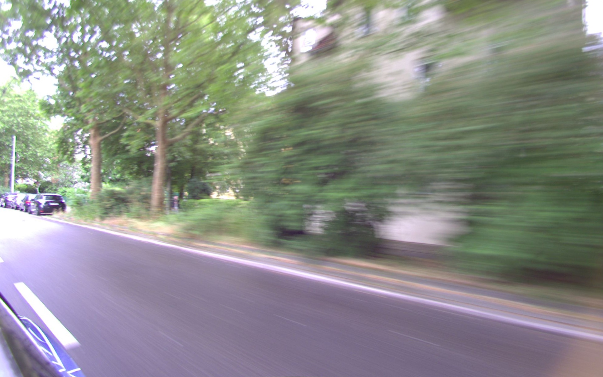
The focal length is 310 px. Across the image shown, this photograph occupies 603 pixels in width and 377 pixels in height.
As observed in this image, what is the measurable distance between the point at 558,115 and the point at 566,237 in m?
1.38

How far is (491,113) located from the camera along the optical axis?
4.02m

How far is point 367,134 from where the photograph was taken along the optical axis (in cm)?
487

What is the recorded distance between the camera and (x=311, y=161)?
5.54 m

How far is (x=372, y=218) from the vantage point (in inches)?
223

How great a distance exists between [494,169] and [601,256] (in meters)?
1.59

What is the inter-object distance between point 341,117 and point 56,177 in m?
54.9

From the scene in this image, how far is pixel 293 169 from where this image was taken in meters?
5.88

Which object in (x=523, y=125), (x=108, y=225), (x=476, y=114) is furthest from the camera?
(x=108, y=225)

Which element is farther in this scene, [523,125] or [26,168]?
[26,168]

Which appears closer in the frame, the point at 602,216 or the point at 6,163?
the point at 602,216

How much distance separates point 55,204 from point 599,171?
91.0 ft

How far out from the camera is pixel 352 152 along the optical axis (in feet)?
17.1

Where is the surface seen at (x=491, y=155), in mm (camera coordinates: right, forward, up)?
(2387, 3838, 374)

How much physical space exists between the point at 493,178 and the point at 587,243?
3.66 feet

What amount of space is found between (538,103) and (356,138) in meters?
2.42

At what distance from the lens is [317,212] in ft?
19.7

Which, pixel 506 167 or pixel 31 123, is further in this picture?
pixel 31 123

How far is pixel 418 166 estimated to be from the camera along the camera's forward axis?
4.37 meters

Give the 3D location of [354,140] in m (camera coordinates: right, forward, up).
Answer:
(0.95, 5.21, 0.75)

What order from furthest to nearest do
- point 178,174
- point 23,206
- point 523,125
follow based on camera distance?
point 23,206, point 178,174, point 523,125

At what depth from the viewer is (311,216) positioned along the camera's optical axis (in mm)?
6087

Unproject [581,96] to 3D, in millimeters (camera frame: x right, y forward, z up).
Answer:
(2931, 3224, 904)
